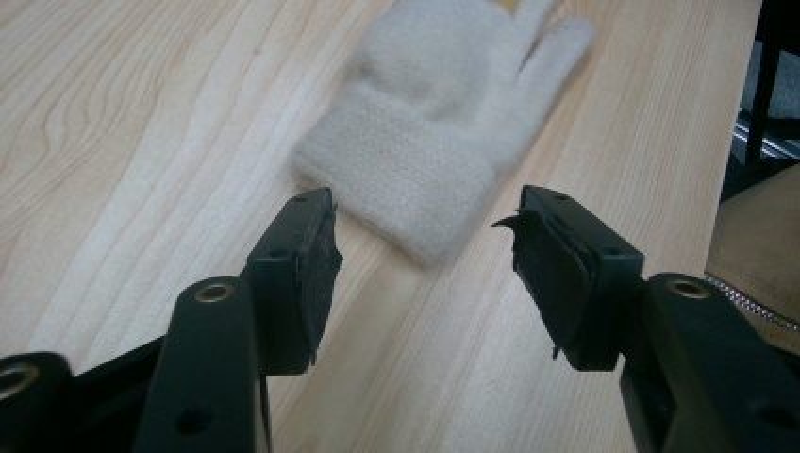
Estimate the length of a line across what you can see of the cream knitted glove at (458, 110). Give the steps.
Actual size: about 8.9 cm
Opposite edges: (359, 44), (524, 154)
Apparent size = sqrt((524 - 359)^2 + (154 - 44)^2) = 198 px
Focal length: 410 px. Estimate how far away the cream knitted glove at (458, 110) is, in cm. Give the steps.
Distance from the camera = focal length * actual size / apparent size = 410 * 8.9 / 198 = 18.4 cm
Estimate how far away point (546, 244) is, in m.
0.094
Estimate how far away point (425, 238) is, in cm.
16.3
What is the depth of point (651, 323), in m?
0.068
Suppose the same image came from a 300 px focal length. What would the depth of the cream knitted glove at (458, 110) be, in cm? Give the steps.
Distance from the camera = focal length * actual size / apparent size = 300 * 8.9 / 198 = 13.5 cm
